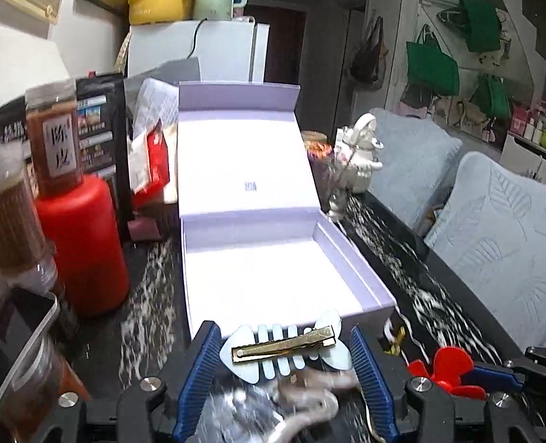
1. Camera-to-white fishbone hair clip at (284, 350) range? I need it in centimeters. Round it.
Somewhere near 11 cm.
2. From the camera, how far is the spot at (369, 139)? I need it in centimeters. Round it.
Roughly 63 cm from the viewpoint.
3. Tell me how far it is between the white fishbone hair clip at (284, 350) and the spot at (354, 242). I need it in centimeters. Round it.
They're about 42 cm apart.
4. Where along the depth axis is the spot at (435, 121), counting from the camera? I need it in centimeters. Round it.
About 186 cm from the camera.
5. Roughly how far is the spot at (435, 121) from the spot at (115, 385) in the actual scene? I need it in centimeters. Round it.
About 233 cm, straight-line.
